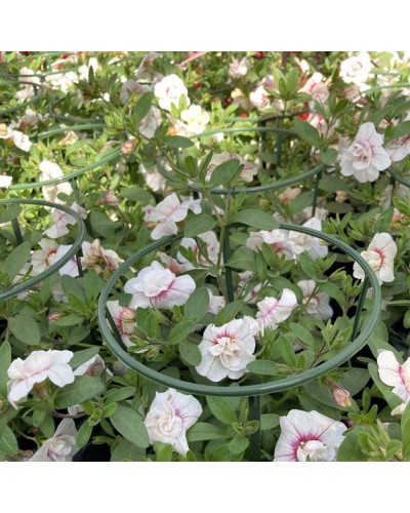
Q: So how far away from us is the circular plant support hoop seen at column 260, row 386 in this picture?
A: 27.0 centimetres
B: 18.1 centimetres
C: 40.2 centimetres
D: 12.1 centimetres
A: C
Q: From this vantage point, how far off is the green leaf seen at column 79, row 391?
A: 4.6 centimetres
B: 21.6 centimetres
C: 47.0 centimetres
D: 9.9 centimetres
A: C
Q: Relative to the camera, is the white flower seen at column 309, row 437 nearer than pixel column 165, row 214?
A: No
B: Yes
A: B
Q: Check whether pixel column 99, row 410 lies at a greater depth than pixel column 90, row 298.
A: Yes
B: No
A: B
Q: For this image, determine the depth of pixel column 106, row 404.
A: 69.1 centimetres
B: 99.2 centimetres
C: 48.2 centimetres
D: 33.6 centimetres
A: C
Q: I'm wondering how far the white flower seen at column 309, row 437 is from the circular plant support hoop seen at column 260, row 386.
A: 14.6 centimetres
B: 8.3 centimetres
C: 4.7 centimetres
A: B
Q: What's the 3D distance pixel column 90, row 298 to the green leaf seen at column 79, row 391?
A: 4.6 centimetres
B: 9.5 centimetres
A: B
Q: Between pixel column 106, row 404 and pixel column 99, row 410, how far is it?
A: 1.0 centimetres
